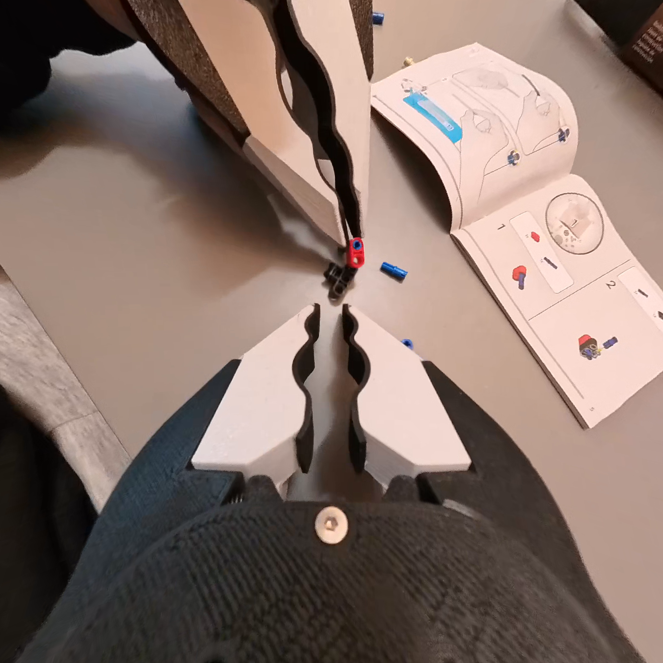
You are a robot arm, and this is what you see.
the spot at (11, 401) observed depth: 17 cm
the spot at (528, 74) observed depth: 19 cm
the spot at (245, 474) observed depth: 6 cm
